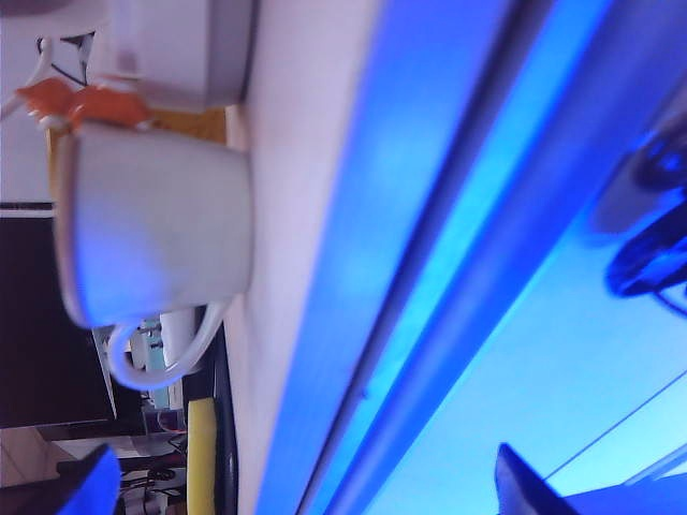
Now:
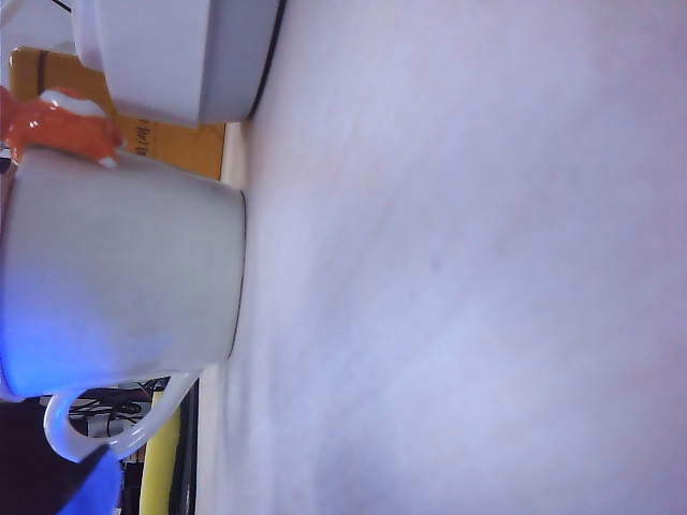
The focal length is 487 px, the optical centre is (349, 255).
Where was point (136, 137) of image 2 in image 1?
hidden
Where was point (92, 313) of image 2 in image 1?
[144, 234]
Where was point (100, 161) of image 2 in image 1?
[136, 125]
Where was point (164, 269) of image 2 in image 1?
[193, 200]
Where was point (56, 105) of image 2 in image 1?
[102, 86]
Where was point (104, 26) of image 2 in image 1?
[135, 12]
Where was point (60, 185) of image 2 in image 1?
[110, 142]
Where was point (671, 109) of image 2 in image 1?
out of view
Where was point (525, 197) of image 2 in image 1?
out of view
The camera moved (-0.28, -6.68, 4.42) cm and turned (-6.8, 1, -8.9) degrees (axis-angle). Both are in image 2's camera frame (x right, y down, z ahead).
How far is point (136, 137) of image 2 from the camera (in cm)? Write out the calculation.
Same point in image 1: hidden, so can't triangulate
Depth ≈ 33.6 cm
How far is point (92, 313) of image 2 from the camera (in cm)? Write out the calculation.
Same point in image 1: (144, 234)
Lens distortion: small
Without the rotation = (144, 234) rotated by (6.8, -1, 8.9) degrees = (141, 142)
Shift in y = 142 - 313 = -171 px
Pixels from centre = 142 - 255 = -113 px
Depth = (focal length · move down - pixels from centre · move ahead) / shift = (487 · (-6.68) - (-113) · 4.42) / (-171) = (-3253.16 - (-499.46)) / (-171) = -2753.7 / (-171) = 16.1 cm
